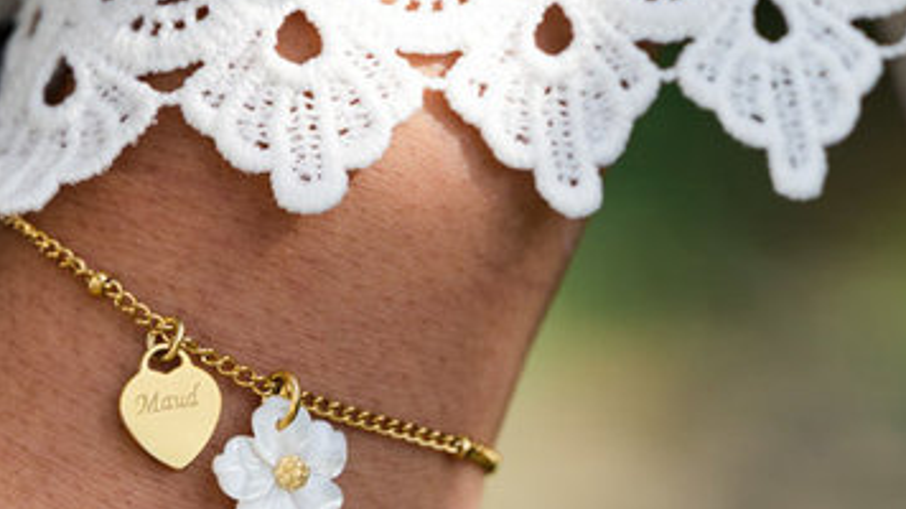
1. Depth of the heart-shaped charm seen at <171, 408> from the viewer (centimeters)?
24.9
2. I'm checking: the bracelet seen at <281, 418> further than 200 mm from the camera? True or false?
true
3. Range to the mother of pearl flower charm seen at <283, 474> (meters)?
0.247
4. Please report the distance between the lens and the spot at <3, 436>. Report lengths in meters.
0.252
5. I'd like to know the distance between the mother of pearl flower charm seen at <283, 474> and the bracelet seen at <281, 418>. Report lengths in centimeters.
0.6
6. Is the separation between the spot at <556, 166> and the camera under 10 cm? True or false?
false
